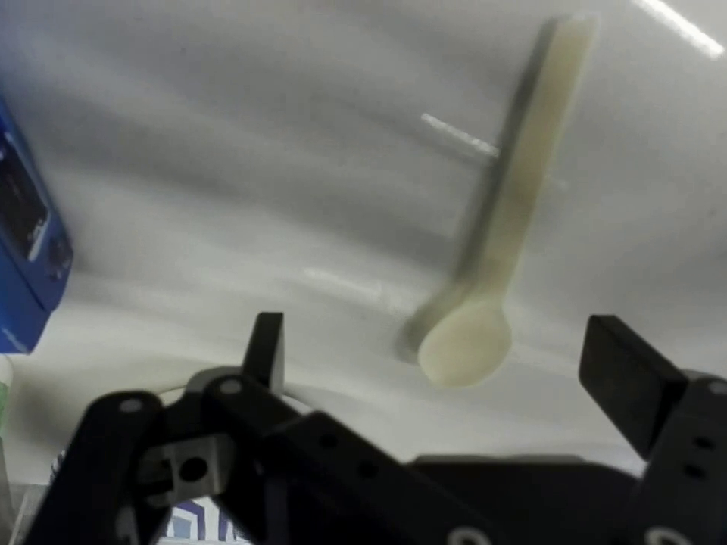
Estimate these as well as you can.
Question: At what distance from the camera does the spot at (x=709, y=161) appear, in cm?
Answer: 16.3 cm

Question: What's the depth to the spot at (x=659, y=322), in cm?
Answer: 22.6 cm

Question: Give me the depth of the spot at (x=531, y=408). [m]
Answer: 0.280 m

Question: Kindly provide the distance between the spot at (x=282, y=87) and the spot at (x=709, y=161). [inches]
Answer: 4.8 in

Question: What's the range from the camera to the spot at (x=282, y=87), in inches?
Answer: 5.3 in

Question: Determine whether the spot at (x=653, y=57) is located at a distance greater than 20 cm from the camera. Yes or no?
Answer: no

